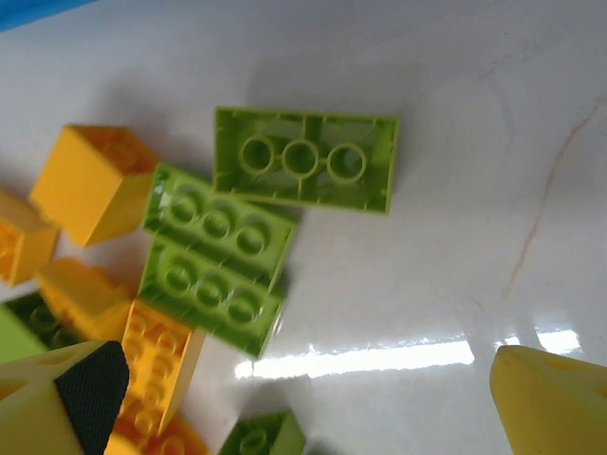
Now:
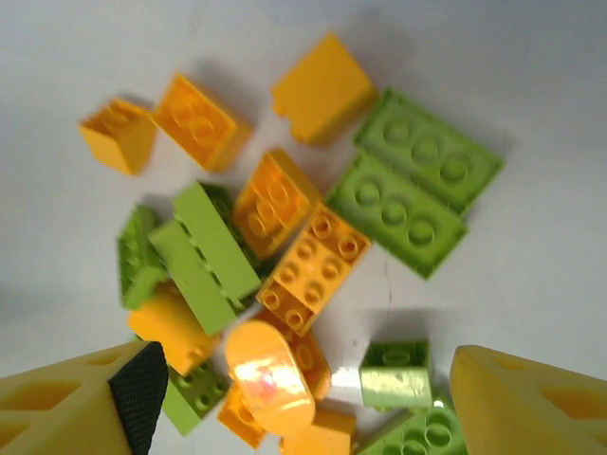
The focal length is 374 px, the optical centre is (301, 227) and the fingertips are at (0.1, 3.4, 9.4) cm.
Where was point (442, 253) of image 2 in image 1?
[268, 325]
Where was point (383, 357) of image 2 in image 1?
[240, 446]
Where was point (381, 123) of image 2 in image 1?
[167, 201]
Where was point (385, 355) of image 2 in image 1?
[243, 441]
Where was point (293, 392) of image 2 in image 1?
out of view
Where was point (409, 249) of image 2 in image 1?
[236, 327]
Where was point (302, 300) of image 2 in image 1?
[145, 401]
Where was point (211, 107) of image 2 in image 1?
out of view
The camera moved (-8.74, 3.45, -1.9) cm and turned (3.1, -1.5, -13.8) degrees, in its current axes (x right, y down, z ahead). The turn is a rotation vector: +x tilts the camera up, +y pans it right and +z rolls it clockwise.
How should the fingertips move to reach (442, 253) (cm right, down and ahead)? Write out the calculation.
In image 1: (268, 325)
Lens distortion: small
With the camera's turn undone = (268, 325) rotated by (-3.1, 1.5, 13.8) degrees = (252, 337)
Disparity in x = 252 - 442 = -190 px
Pixels from centre = 252 - 301 = -49 px
Depth = (focal length × move right - pixels from centre × move ahead) / disparity = (374 × (-8.74) - (-49) × (-1.9)) / (-190) = (-3268.76 - 93.1) / (-190) = -3361.86 / (-190) = 17.7 cm
Right of the camera = (x - centre x) × depth / focal length = (442 - 301) × 17.7 / 374 = 6.7 cm
Down from the camera = (y - centre y) × depth / focal length = (253 - 227) × 17.7 / 374 = 1.2 cm
Offset = (right, down, depth) - fingertips = (6.7, 1.2, 17.7) - (0.1, 3.4, 9.4) = (6.6, -2.2, 8.3) cm
Would the fingertips close on that exact spot? no
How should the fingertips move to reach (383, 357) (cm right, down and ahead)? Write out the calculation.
In image 1: (240, 446)
Lens distortion: small
With the camera's turn undone = (240, 446) rotated by (-3.1, 1.5, 13.8) degrees = (194, 452)
Disparity in x = 194 - 383 = -189 px
Pixels from centre = 194 - 301 = -107 px
Depth = (focal length × move right - pixels from centre × move ahead) / disparity = (374 × (-8.74) - (-107) × (-1.9)) / (-189) = (-3268.76 - 203.3) / (-189) = -3472.06 / (-189) = 18.4 cm
Right of the camera = (x - centre x) × depth / focal length = (383 - 301) × 18.4 / 374 = 4.0 cm
Down from the camera = (y - centre y) × depth / focal length = (357 - 227) × 18.4 / 374 = 6.4 cm
Offset = (right, down, depth) - fingertips = (4.0, 6.4, 18.4) - (0.1, 3.4, 9.4) = (3.9, 3.0, 9.0) cm
Would the fingertips close on that exact spot? no
